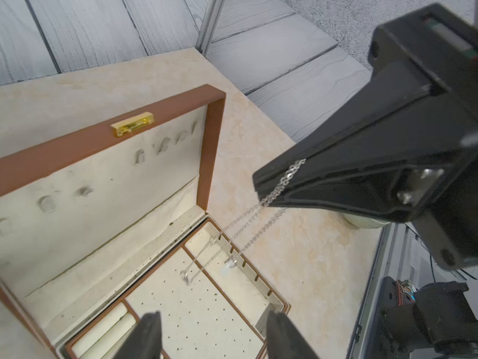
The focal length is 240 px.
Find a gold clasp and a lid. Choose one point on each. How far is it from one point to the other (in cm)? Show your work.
Gold clasp: at (130, 125), depth ~ 17.6 cm
Lid: at (58, 220), depth ~ 17.8 cm
Difference in the image plane ~ 8.4 cm
Depth difference = 17.8 - 17.6 = 0.2 cm
Total distance = sqrt(difference in the image plane**2 + depth difference**2) = sqrt(8.4**2 + 0.2**2) = 8.4 cm
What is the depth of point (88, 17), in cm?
46.5
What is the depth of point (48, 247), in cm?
18.5
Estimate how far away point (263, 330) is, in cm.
30.1
